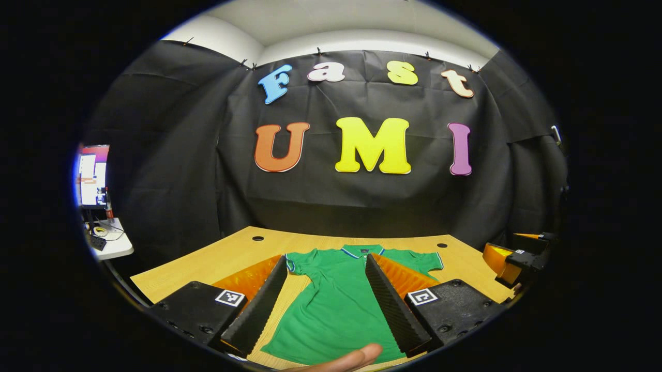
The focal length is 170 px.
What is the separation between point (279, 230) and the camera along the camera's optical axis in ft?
2.597

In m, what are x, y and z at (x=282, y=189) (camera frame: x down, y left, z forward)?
(-0.001, 0.226, 0.767)

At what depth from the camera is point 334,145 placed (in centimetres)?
74.5

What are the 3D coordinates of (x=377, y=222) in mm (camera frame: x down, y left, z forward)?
(167, -217, 716)

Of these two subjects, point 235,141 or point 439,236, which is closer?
point 439,236

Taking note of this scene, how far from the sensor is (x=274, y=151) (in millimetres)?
777

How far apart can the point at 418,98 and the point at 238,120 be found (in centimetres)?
101.5

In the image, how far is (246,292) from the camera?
0.238 ft

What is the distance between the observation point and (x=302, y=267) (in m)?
0.448

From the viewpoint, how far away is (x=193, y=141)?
63.0 centimetres

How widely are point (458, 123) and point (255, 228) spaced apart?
3.998ft

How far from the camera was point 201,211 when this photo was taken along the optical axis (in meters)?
0.696

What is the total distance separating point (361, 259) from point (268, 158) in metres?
0.663

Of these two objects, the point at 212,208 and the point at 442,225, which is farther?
the point at 212,208

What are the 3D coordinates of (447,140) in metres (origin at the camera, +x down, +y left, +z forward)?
(-0.268, -0.564, 0.614)

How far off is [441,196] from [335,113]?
2.247 ft

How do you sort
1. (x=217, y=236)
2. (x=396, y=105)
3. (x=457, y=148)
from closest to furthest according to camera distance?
(x=457, y=148) → (x=396, y=105) → (x=217, y=236)

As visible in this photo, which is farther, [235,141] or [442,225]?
[235,141]

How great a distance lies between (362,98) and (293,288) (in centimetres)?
93.1

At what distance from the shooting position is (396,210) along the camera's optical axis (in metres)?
0.695

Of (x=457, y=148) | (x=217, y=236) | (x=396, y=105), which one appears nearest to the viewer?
(x=457, y=148)

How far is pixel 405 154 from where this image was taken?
2.203 ft

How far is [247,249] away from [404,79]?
1245 millimetres
